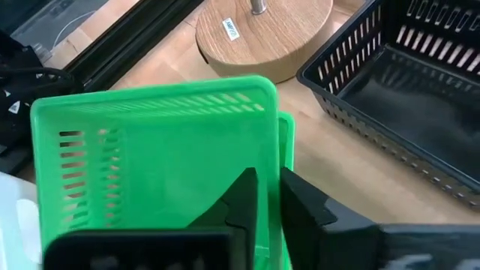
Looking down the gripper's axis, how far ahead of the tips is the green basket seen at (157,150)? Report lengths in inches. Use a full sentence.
Along where the gripper points, the separation between its tips and the green basket seen at (157,150) is 1.5 in.
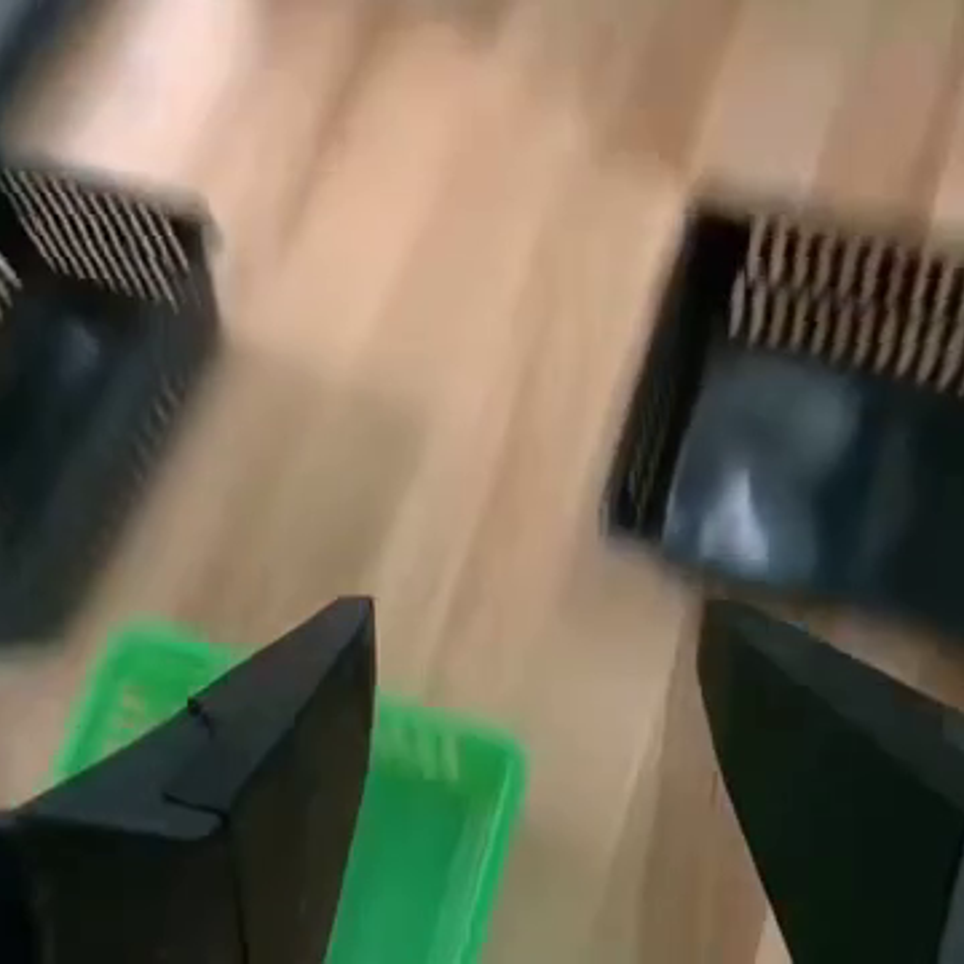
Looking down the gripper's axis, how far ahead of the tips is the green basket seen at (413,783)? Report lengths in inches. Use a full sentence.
Along where the gripper points, the separation between its tips and the green basket seen at (413,783) is 4.2 in.
